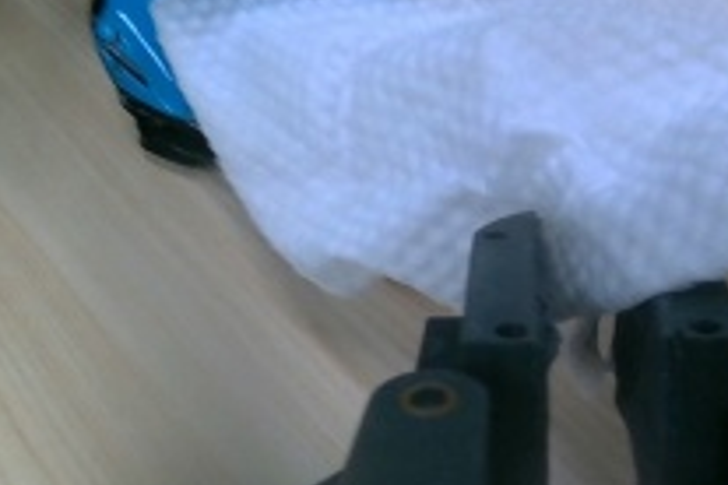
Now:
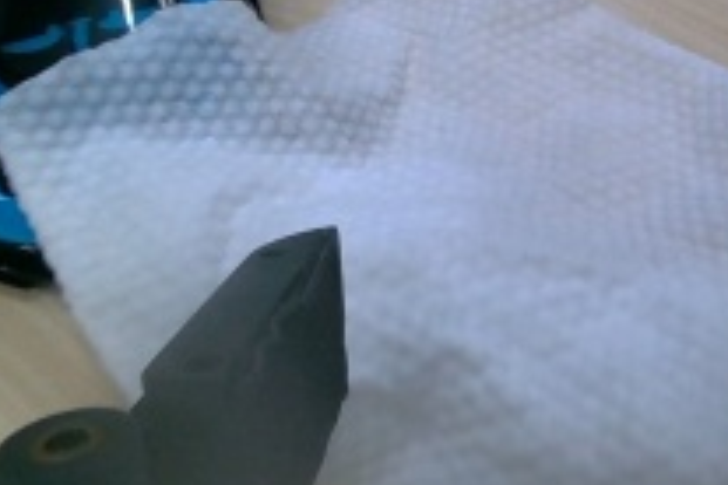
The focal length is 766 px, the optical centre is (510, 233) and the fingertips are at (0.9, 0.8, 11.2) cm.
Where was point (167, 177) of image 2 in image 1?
[300, 48]
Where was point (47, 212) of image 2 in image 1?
[200, 90]
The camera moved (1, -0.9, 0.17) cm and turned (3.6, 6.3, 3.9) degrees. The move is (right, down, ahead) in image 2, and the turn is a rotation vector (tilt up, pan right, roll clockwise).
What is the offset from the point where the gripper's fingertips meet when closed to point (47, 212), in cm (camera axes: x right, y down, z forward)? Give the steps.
Match in image 1: (200, 90)
Lens distortion: small
Without the rotation = (200, 90) rotated by (-3.6, -6.3, -3.9) degrees = (92, 158)
Disparity in y = 158 - 212 = -54 px
Pixels from centre = 158 - 233 = -75 px
Depth = (focal length * move down - pixels from centre * move ahead) / disparity = (766 * (-0.9) - (-75) * 0.17) / (-54) = (-689.4 - (-12.75)) / (-54) = -676.65 / (-54) = 12.5 cm
Right of the camera = (x - centre x) * depth / focal length = (47 - 510) * 12.5 / 766 = -7.6 cm
Down from the camera = (y - centre y) * depth / focal length = (212 - 233) * 12.5 / 766 = -0.3 cm
From the fingertips = (right, down, depth) - fingertips = (-7.6, -0.3, 12.5) - (0.9, 0.8, 11.2) = (-8.5, -1.1, 1.3) cm
Between the fingers? no
